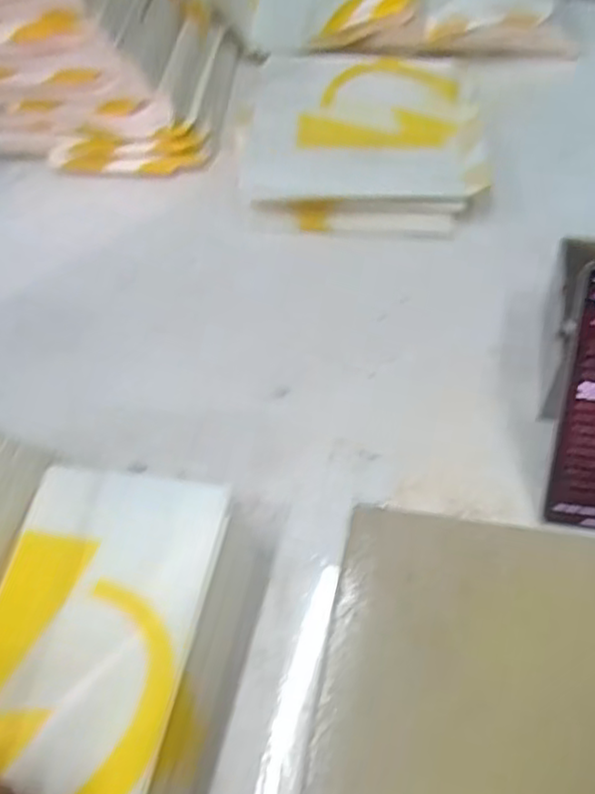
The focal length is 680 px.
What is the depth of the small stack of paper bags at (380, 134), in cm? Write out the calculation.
Endpoints: (238, 145), (487, 145)
Actual size ≈ 21.6 cm
Size in the image = 487 − 238 = 249 px
Distance = focal length × actual size ÷ size in the image = 680 × 21.6 ÷ 249 = 59.0 cm
